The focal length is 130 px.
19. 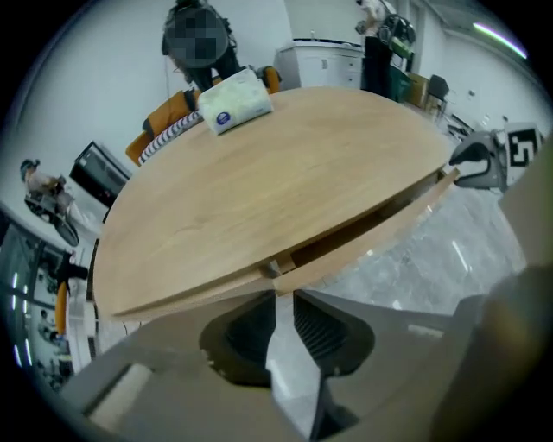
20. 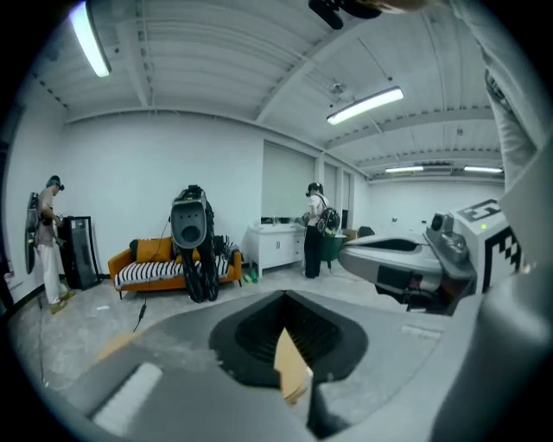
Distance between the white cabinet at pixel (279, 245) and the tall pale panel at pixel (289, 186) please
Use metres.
~1.341 m
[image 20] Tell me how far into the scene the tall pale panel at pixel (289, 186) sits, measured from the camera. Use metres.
~2.728 m
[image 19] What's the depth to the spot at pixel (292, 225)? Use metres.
~0.100 m
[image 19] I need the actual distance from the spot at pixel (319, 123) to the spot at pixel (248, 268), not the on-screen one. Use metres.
~0.224 m
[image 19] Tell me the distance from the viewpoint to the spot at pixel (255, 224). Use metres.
~0.107 m
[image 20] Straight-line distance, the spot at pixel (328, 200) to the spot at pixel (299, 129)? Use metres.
~1.940 m
